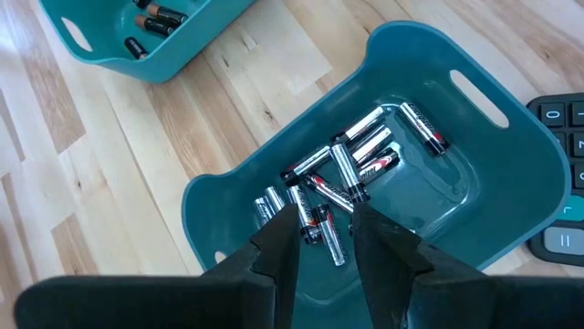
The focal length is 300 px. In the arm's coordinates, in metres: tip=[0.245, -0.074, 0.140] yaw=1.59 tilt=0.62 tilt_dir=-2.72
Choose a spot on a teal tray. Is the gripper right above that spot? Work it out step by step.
Teal tray: pixel (479, 196)
Where the gripper would land: (356, 226)
Offset right in the picture ≈ 0.090 m
Offset up in the picture ≈ 0.021 m
Picture right, in the arm's axes = (cos(yaw), sin(yaw)) = (cos(1.59), sin(1.59)) = (-0.019, 1.000)
Picture up, in the arm's axes = (-sin(yaw), cos(yaw)) = (-1.000, -0.019)
Move = offset right * picture right + offset up * picture up = 0.090 * (-0.019, 1.000) + 0.021 * (-1.000, -0.019) = (-0.023, 0.090) m
New position = tip + move = (0.245, -0.074) + (-0.023, 0.090) = (0.222, 0.016) m
Distance to move = sqrt((-0.023)^2 + 0.090^2) = 0.093 m
Lined up (within 0.02 m)? 0.093 >= 0.02, so no
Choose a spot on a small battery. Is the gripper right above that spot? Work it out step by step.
Small battery: pixel (436, 144)
Where the gripper would land: (356, 226)
Offset right in the picture ≈ 0.063 m
Offset up in the picture ≈ 0.061 m
Picture right, in the arm's axes = (cos(yaw), sin(yaw)) = (cos(1.59), sin(1.59)) = (-0.019, 1.000)
Picture up, in the arm's axes = (-sin(yaw), cos(yaw)) = (-1.000, -0.019)
Move = offset right * picture right + offset up * picture up = 0.063 * (-0.019, 1.000) + 0.061 * (-1.000, -0.019) = (-0.062, 0.062) m
New position = tip + move = (0.245, -0.074) + (-0.062, 0.062) = (0.183, -0.012) m
Distance to move = sqrt((-0.062)^2 + 0.062^2) = 0.088 m
Lined up (within 0.02 m)? 0.088 >= 0.02, so no
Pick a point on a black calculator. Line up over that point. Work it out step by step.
Black calculator: pixel (557, 246)
Where the gripper would land: (356, 226)
Offset right in the picture ≈ 0.131 m
Offset up in the picture ≈ -0.014 m
Picture right, in the arm's axes = (cos(yaw), sin(yaw)) = (cos(1.59), sin(1.59)) = (-0.019, 1.000)
Picture up, in the arm's axes = (-sin(yaw), cos(yaw)) = (-1.000, -0.019)
Move = offset right * picture right + offset up * picture up = 0.131 * (-0.019, 1.000) + (-0.014) * (-1.000, -0.019) = (0.012, 0.131) m
New position = tip + move = (0.245, -0.074) + (0.012, 0.131) = (0.257, 0.057) m
Distance to move = sqrt(0.012^2 + 0.131^2) = 0.132 m
Lined up before the move (within 0.02 m)? 0.132 >= 0.02, so no
